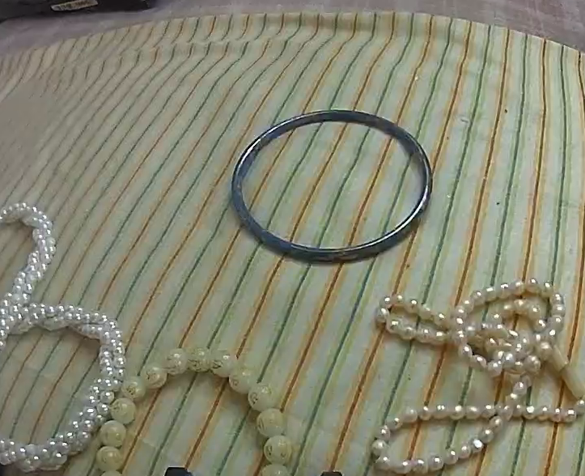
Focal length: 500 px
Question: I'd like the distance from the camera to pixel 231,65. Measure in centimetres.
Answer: 22.9

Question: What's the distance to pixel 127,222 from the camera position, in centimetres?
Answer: 17.9

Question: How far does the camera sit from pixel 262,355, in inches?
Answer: 5.4

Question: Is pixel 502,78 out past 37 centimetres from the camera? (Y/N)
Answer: N.

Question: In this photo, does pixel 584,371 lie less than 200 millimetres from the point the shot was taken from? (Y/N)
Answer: Y.

